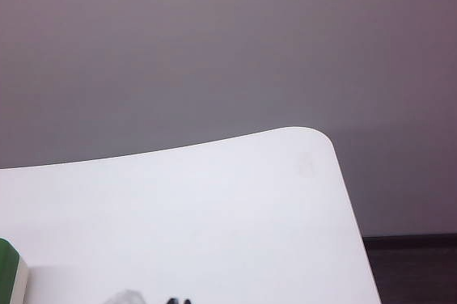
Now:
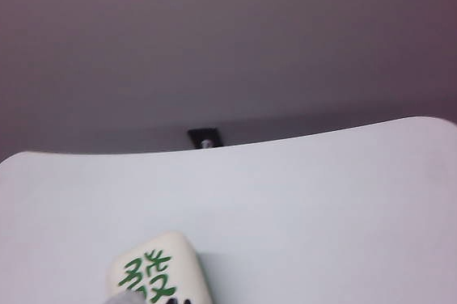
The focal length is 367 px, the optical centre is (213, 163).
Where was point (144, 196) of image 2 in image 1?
[20, 207]
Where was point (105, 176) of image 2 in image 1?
out of view
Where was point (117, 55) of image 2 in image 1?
[11, 80]
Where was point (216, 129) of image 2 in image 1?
hidden
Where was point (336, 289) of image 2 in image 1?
[212, 276]
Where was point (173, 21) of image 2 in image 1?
[72, 47]
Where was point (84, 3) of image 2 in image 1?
out of view
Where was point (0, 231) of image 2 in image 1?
out of view
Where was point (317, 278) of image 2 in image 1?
[195, 267]
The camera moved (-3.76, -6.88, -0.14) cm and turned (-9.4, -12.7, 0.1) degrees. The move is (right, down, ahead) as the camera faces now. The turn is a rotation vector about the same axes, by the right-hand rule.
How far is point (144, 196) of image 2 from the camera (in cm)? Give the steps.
Match in image 1: (20, 207)
Lens distortion: small
Without the rotation = (20, 207) rotated by (9.4, 12.7, -0.1) degrees = (115, 145)
Disparity in y = 145 - 196 = -51 px
Pixels from centre = 145 - 163 = -18 px
Depth = (focal length × move down - pixels from centre × move ahead) / disparity = (367 × (-6.88) - (-18) × (-0.14)) / (-51) = (-2524.96 - 2.52) / (-51) = -2527.48 / (-51) = 49.6 cm
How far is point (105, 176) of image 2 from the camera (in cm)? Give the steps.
Match in image 1: out of view, so can't triangulate
Estimated depth ≈ 55.8 cm
